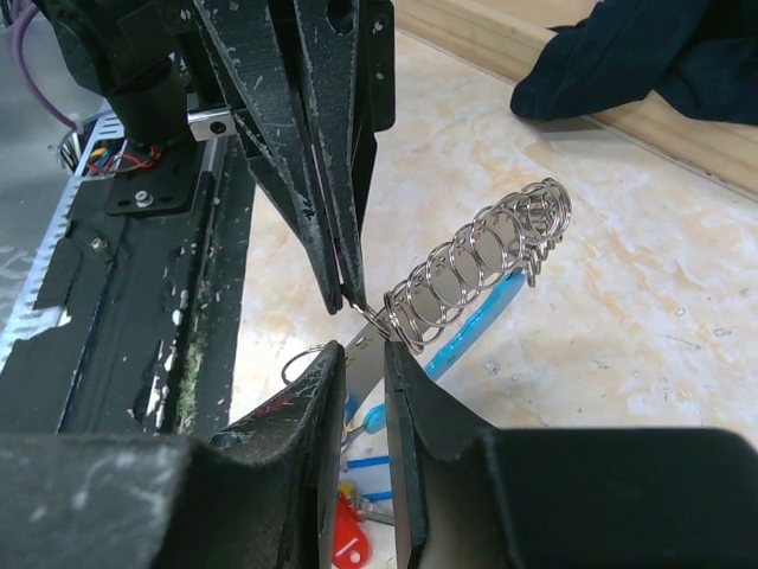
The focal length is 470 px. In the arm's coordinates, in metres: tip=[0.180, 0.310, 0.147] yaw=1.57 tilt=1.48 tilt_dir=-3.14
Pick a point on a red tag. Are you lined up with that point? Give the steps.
Red tag: pixel (351, 551)
Where the gripper would land if it went straight down: (372, 383)
Gap right in the image ≈ -0.017 m
Gap up in the image ≈ -0.046 m
Image right, in the arm's axes = (cos(yaw), sin(yaw)) = (cos(1.57), sin(1.57)) = (0.001, 1.000)
Image up, in the arm's axes = (-sin(yaw), cos(yaw)) = (-1.000, 0.001)
Move = gap right × image right + gap up × image up = -0.017 × (0.001, 1.000) + (-0.046) × (-1.000, 0.001) = (0.046, -0.017) m
Target = tip + move = (0.180, 0.310) + (0.046, -0.017) = (0.226, 0.293) m
Distance to move = √(0.046² + (-0.017)²) = 0.049 m
Lined up (within 0.02 m)? 0.049 ≥ 0.02, so no
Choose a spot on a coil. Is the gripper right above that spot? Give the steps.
Coil: pixel (512, 236)
Where the gripper would land if it went straight down: (372, 383)
Gap right in the image ≈ 0.048 m
Gap up in the image ≈ 0.032 m
Image right, in the arm's axes = (cos(yaw), sin(yaw)) = (cos(1.57), sin(1.57)) = (0.001, 1.000)
Image up, in the arm's axes = (-sin(yaw), cos(yaw)) = (-1.000, 0.001)
Move = gap right × image right + gap up × image up = 0.048 × (0.001, 1.000) + 0.032 × (-1.000, 0.001) = (-0.032, 0.048) m
Target = tip + move = (0.180, 0.310) + (-0.032, 0.048) = (0.148, 0.358) m
Distance to move = √((-0.032)² + 0.048²) = 0.058 m
Lined up (within 0.02 m)? 0.058 ≥ 0.02, so no
